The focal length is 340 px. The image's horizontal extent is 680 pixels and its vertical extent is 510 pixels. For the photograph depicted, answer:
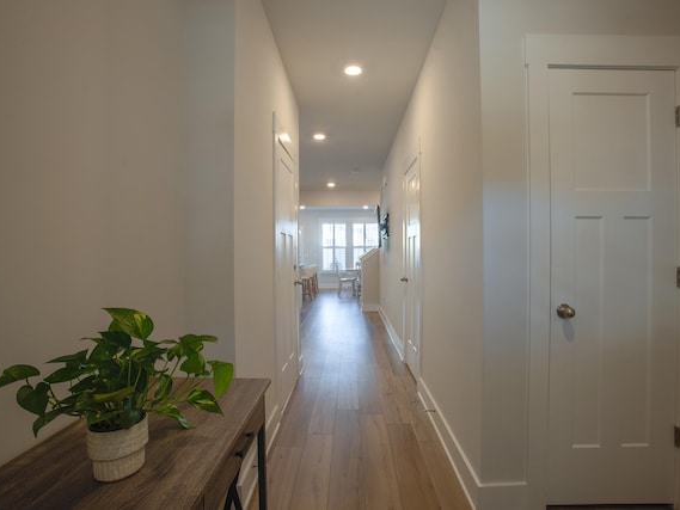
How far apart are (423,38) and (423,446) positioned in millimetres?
2692

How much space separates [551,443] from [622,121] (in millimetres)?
1496

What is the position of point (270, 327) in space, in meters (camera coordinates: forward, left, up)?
(2.19, 0.44, -0.47)

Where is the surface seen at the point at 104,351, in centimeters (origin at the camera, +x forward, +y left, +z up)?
(69, 47, -19)

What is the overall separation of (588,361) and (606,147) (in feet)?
3.20

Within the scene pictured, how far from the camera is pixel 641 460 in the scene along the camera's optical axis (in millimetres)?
1511

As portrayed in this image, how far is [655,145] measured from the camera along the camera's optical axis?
1484mm

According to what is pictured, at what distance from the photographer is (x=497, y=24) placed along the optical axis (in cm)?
145

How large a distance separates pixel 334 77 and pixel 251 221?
173 cm

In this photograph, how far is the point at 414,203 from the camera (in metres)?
3.13

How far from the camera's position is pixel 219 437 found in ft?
2.73

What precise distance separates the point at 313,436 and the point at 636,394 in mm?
1756

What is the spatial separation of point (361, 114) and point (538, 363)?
3.00m

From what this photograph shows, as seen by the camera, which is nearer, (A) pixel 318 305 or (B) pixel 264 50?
(B) pixel 264 50

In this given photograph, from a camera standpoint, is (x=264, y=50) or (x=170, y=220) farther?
(x=264, y=50)

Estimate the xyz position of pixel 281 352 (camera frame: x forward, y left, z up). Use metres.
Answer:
(2.42, 0.42, -0.70)

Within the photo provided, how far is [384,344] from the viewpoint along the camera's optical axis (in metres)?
4.27

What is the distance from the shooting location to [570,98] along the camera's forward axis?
58.4 inches

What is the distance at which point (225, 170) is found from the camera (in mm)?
1523

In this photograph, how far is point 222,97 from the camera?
153cm

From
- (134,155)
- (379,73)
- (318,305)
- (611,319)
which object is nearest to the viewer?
(134,155)

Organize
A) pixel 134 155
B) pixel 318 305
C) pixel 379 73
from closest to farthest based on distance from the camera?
pixel 134 155 < pixel 379 73 < pixel 318 305

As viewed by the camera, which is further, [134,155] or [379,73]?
[379,73]
